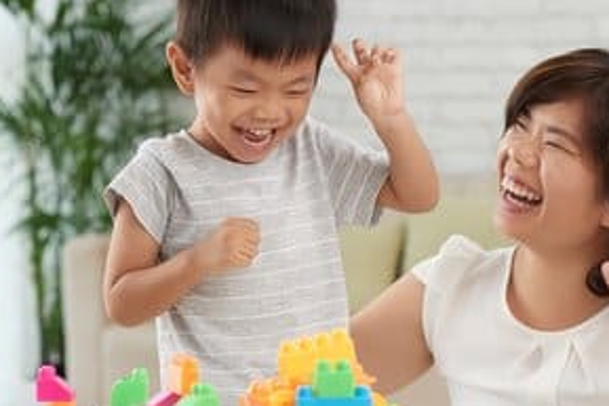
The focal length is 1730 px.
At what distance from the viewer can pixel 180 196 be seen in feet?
6.22

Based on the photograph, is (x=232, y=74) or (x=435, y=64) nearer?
(x=232, y=74)

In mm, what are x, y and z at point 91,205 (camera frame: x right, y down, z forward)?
(-610, 6, 4955)

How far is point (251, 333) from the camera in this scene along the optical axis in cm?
188

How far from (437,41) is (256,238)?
132 inches

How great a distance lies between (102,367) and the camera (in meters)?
4.41

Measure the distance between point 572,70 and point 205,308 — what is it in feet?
1.54

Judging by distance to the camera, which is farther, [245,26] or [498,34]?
[498,34]

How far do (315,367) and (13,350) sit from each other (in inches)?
157

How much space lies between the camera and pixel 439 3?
504 centimetres

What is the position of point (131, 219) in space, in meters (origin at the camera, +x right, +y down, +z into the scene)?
(-0.19, 0.02, 1.88)

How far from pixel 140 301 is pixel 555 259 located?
0.43 metres

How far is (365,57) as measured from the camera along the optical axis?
1.88 m

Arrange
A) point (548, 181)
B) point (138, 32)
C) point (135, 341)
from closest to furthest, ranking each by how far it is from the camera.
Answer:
point (548, 181)
point (135, 341)
point (138, 32)

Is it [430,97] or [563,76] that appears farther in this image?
[430,97]

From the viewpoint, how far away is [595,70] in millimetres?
1736

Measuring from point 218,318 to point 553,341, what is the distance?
366 millimetres

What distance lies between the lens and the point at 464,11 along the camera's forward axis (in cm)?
503

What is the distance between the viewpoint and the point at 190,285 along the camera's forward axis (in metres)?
1.78

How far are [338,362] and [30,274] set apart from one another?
393cm

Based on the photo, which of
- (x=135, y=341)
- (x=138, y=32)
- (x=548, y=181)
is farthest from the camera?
(x=138, y=32)

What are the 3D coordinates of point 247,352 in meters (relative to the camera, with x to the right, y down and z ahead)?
(-0.06, 0.16, 1.87)

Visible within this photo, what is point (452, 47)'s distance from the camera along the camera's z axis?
198 inches
